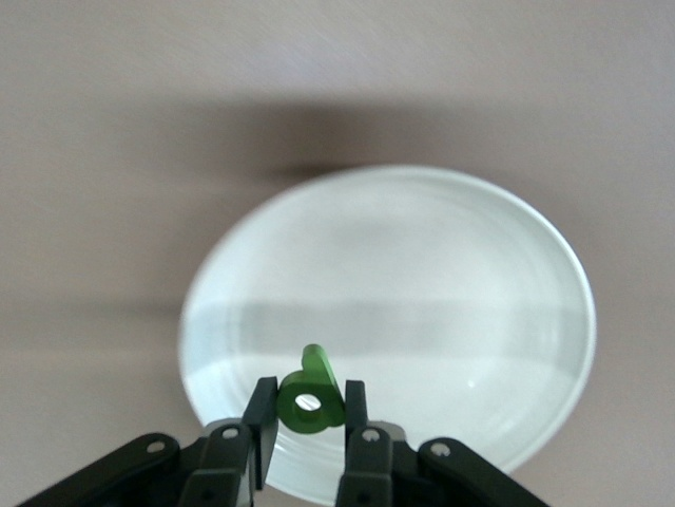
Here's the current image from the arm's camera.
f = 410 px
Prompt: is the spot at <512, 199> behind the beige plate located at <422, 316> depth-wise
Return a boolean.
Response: False

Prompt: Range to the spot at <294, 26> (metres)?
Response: 0.165 m.

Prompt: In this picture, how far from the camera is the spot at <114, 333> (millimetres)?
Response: 217 mm.

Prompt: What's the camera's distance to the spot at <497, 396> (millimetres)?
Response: 229 mm.

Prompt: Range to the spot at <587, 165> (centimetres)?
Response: 18.8 cm.

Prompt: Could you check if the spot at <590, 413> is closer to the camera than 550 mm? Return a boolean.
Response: True

